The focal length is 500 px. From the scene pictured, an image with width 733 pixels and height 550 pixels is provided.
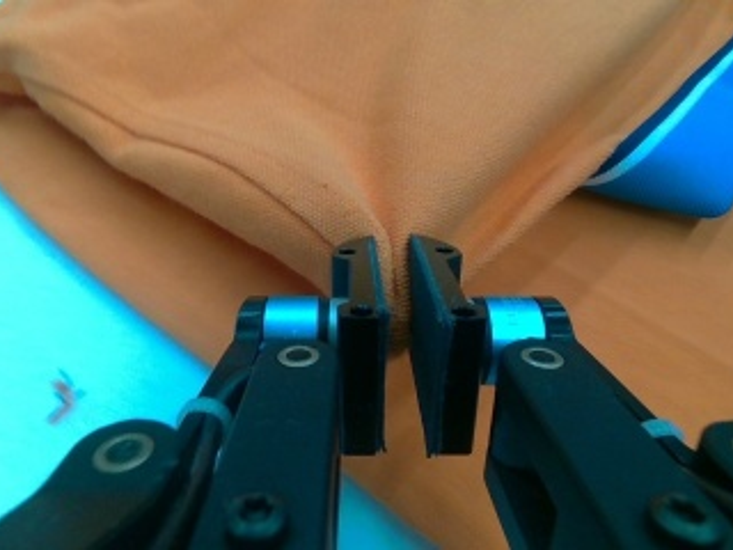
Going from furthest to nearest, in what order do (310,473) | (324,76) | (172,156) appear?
(324,76) → (172,156) → (310,473)

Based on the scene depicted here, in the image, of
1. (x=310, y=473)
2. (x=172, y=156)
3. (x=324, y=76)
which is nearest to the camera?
(x=310, y=473)

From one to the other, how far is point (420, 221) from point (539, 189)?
0.154ft

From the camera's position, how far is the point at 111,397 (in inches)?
4.87

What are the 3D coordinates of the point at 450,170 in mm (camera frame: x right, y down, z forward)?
(22, -27, 130)

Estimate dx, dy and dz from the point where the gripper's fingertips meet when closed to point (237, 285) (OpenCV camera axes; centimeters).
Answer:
(-4.1, -0.5, 2.3)

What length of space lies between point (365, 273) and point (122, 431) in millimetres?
48

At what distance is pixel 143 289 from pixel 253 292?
0.111ft

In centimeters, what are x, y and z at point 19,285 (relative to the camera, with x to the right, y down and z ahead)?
(-9.9, 0.3, 13.8)

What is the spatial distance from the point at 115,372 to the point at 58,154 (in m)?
0.085

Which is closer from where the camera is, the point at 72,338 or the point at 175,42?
the point at 72,338

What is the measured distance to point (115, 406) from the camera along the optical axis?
12.3cm

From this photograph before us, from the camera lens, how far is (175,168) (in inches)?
5.06

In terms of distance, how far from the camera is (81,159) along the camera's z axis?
0.163 meters

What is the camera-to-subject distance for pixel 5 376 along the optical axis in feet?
0.405

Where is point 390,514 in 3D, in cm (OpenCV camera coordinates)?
(0.6, 5.6, 11.7)

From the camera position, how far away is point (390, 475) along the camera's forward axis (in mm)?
104

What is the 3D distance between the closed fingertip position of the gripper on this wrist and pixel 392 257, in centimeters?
1.2

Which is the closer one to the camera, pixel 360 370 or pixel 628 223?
pixel 360 370

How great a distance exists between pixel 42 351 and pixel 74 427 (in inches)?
0.95

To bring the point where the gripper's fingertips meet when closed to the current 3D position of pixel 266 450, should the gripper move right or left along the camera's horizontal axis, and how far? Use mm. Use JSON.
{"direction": "left", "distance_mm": 17}

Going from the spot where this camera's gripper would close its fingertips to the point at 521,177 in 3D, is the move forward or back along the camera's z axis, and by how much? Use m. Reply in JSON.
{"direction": "forward", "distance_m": 0.033}

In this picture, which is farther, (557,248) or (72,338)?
(557,248)

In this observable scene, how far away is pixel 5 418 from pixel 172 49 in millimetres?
121

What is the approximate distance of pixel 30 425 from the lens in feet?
0.387

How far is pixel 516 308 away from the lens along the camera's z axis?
8.7 centimetres

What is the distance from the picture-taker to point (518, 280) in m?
0.155
